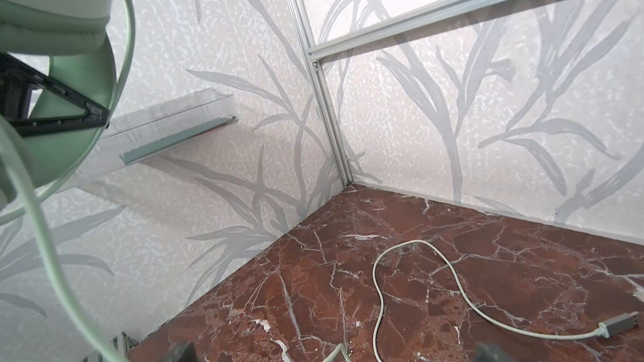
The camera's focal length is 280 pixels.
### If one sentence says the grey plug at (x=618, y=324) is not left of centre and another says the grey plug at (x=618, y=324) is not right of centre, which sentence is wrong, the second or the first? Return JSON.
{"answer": "the second"}

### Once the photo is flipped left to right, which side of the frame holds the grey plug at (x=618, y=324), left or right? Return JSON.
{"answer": "left"}

